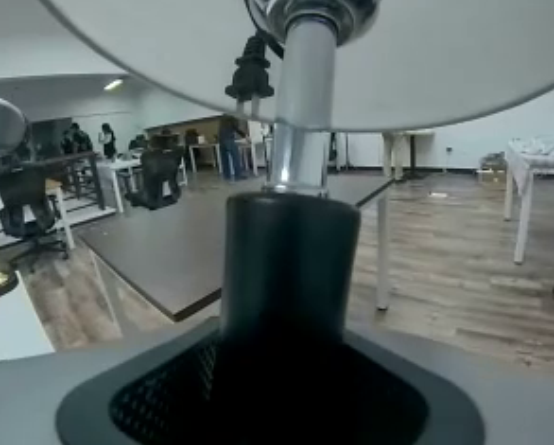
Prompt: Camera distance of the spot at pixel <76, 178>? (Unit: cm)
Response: Around 408.6 cm.

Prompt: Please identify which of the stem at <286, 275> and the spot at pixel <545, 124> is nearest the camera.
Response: The stem at <286, 275>.

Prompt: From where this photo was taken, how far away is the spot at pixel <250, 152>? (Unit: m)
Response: Around 5.271 m.

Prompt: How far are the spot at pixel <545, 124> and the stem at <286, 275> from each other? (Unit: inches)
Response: Around 188.6 in.

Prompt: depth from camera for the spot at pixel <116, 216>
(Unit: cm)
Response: Around 367.1 cm.

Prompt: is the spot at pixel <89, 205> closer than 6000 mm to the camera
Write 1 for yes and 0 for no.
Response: 1

